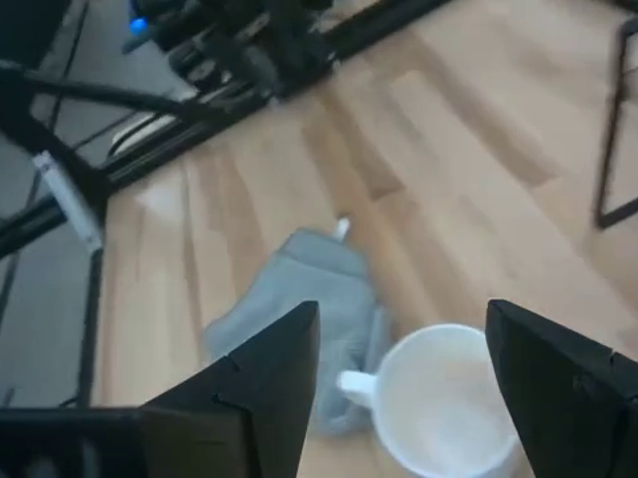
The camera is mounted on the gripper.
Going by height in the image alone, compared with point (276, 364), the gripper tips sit higher.
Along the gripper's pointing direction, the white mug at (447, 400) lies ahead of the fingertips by 4 inches.
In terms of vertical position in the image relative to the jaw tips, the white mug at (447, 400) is further down.
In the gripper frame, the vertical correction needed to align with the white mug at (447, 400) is 5 inches down.
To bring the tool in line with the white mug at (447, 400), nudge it right.
